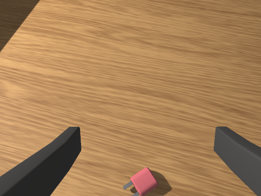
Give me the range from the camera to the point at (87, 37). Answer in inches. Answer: 22.5 inches
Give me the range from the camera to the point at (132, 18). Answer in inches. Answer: 24.1 inches
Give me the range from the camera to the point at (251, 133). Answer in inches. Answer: 16.6 inches
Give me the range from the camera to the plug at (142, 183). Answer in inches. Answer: 13.8 inches
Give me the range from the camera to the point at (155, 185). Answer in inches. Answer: 13.8 inches
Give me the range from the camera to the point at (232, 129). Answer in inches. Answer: 16.8 inches
